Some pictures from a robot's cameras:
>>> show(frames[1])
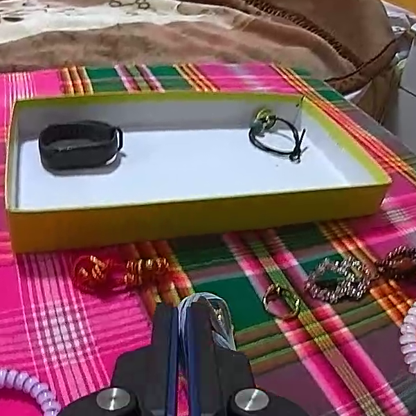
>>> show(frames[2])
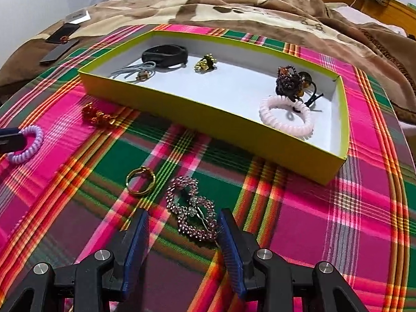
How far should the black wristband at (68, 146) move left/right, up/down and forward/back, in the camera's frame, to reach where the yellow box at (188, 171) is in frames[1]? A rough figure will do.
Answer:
9 centimetres right / 2 centimetres down / 1 centimetre forward
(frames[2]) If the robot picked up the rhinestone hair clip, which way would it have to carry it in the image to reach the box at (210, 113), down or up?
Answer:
up
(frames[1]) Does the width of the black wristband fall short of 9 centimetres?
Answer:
yep
